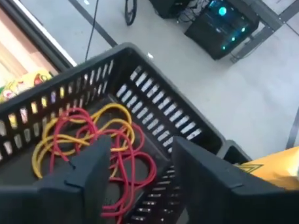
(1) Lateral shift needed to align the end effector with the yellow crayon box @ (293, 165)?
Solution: I'd say 7.8 centimetres right.
